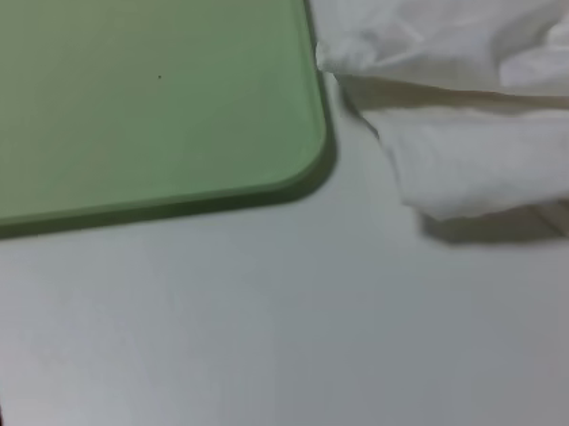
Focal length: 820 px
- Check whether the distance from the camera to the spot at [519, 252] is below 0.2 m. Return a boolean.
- False
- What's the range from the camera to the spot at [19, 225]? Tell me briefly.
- Roughly 0.401 m from the viewpoint.
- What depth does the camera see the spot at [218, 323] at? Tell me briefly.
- That's 0.367 m.
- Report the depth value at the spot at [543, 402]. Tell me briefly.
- Looks like 0.343 m.
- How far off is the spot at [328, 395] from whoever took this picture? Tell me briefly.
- It's roughly 0.348 m from the lens.
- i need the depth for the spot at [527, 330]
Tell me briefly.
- 0.359 m, roughly.
